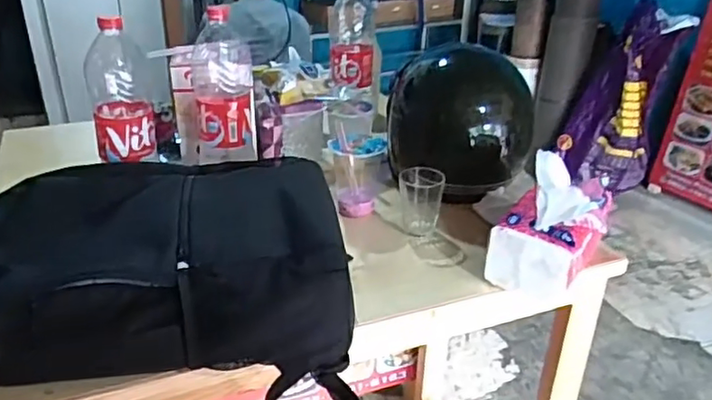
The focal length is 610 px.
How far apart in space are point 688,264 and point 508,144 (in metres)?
1.606

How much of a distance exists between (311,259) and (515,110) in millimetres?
491

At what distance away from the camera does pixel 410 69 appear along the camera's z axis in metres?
1.064

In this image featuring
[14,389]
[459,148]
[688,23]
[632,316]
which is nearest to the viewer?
[14,389]

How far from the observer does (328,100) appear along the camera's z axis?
1.096 m

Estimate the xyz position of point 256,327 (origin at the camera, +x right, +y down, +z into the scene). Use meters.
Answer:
(-0.112, 0.143, 0.674)

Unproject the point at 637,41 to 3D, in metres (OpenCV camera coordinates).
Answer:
(1.124, -0.635, 2.529)

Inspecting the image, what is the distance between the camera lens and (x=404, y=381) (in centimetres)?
151.1

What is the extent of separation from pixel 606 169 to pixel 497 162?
6.173 ft

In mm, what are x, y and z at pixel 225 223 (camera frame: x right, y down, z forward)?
(-151, 27, 697)

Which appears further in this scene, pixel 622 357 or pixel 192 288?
pixel 622 357

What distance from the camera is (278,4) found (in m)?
2.341

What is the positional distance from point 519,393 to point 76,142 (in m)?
1.304

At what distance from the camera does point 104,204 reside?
0.728m

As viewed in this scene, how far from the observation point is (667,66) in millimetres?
2571

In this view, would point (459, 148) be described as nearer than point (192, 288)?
No

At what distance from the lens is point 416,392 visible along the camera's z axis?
1.500 meters

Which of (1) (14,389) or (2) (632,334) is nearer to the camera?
(1) (14,389)

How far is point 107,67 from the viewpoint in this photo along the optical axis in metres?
0.845

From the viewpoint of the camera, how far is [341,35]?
1213 millimetres

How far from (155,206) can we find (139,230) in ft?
0.130

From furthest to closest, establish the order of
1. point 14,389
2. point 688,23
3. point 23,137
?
point 688,23 > point 23,137 > point 14,389

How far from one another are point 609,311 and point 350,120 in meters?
1.456
